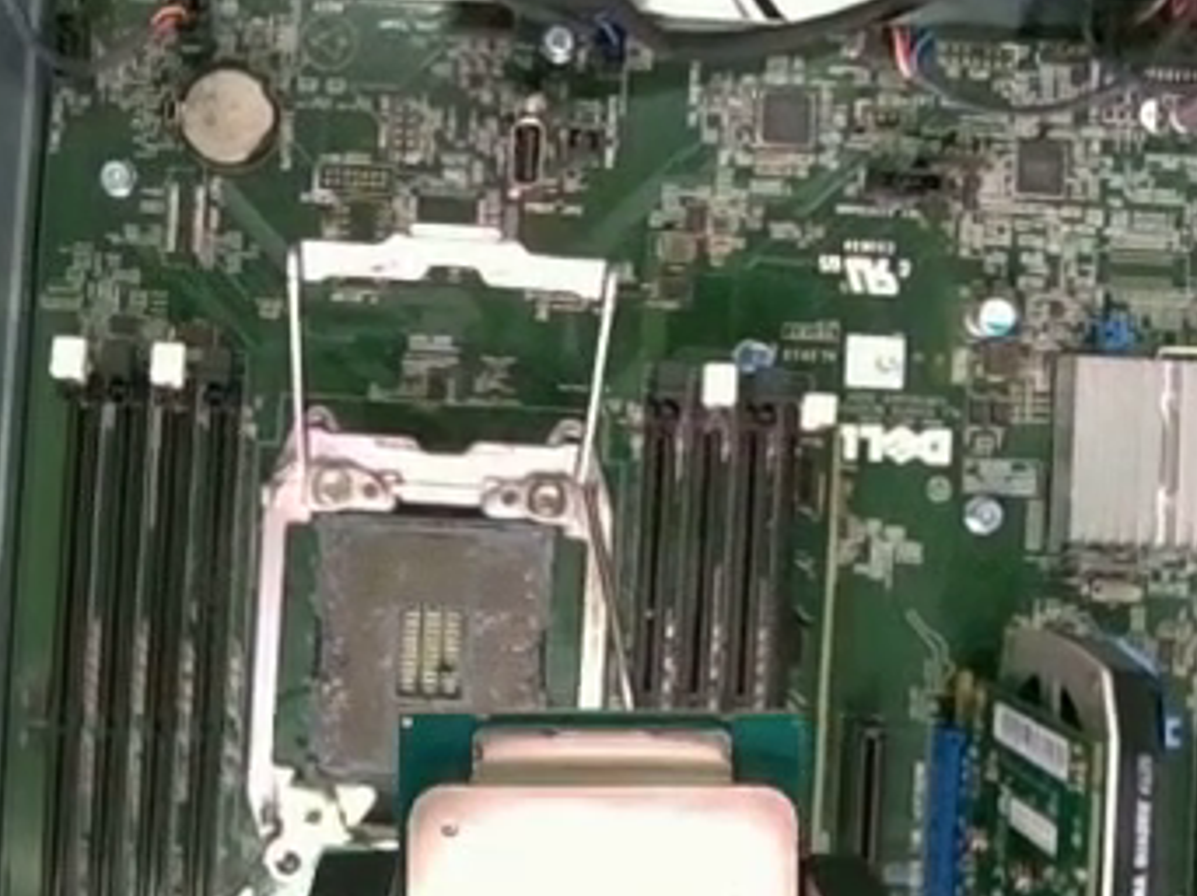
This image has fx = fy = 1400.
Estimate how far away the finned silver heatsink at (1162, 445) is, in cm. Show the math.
Real span ≈ 4.1 cm
Edge pixels: (1158, 546), (1166, 357)
Span in pixels = √((1166 − 1158)² + (546 − 357)²) = 189 px
Depth = focal length × real span / span in pixels = 1400 × 4.1 / 189 = 30.4 cm
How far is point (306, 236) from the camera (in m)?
0.305
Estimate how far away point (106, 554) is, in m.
0.299
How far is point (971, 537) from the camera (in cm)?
30.9
